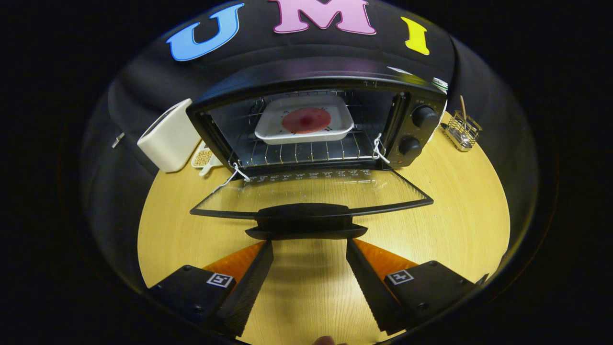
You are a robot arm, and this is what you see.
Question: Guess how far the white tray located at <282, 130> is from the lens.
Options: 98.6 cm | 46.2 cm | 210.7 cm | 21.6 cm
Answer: 21.6 cm

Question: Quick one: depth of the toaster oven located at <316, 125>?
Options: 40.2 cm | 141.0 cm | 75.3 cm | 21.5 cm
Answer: 21.5 cm

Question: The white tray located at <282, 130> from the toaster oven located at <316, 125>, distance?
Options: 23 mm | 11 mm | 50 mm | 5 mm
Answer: 50 mm

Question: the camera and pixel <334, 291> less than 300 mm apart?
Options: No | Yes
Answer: Yes

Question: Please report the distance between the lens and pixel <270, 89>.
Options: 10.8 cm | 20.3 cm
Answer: 10.8 cm

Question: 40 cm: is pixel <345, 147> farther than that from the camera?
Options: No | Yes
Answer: No

